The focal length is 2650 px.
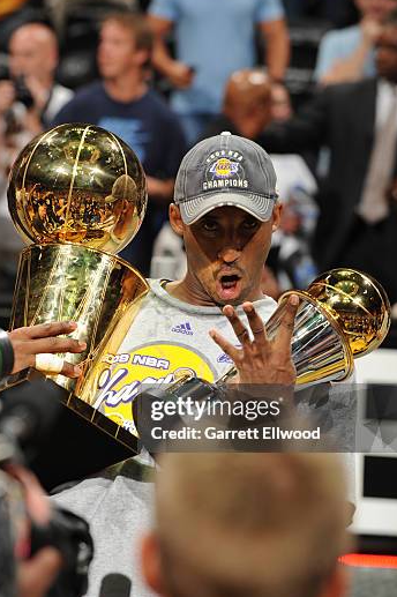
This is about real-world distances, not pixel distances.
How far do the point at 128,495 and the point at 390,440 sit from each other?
23.0 inches

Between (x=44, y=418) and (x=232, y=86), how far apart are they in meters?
9.28

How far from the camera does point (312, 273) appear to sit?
13.4 m

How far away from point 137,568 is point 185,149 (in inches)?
299

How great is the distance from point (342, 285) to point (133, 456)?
0.62 meters

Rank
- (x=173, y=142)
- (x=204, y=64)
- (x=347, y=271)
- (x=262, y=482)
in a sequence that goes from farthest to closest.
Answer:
(x=204, y=64)
(x=173, y=142)
(x=347, y=271)
(x=262, y=482)

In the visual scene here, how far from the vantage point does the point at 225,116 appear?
13.0 metres

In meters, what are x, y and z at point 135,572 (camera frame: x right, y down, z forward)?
(-0.13, 0.57, 5.54)

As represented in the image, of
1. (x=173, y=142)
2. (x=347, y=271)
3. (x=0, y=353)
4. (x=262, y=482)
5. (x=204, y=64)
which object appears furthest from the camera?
(x=204, y=64)

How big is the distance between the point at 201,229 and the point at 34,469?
71cm

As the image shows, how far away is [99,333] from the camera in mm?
6047

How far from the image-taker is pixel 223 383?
542 centimetres

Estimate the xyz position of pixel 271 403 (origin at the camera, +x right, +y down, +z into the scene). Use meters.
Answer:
(0.14, 0.20, 5.15)

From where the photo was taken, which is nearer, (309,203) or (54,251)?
(54,251)

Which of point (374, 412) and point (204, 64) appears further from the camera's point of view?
point (204, 64)

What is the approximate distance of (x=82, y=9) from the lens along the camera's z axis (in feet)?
53.9

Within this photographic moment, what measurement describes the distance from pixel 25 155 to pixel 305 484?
322 centimetres

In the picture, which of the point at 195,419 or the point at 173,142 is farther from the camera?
the point at 173,142

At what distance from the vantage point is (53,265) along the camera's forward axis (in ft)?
20.2

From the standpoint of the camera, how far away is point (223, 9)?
1547cm

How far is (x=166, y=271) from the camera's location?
8686 millimetres

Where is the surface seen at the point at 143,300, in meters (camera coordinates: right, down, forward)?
(-0.13, 0.01, 6.46)

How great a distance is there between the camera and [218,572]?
3.26m
